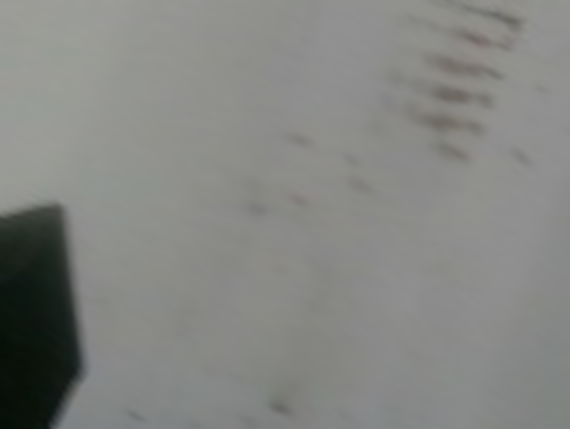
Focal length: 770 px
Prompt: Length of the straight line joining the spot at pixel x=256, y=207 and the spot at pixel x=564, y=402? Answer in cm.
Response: 13.4 cm

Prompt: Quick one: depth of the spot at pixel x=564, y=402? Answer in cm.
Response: Roughly 27.4 cm.

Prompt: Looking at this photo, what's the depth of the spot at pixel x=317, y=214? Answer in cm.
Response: Depth: 29.1 cm.

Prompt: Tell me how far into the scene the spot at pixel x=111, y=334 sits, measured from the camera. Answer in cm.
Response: Around 30.1 cm.

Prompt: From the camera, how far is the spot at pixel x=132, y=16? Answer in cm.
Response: 30.7 cm.

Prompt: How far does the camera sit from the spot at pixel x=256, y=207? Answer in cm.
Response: It's about 29.5 cm away.

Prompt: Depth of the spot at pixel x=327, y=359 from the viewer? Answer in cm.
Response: Looks like 28.8 cm.

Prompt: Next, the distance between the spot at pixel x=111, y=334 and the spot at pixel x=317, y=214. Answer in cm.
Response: roughly 9.2 cm

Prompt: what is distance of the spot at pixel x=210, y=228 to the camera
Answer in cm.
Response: Looks like 29.8 cm.

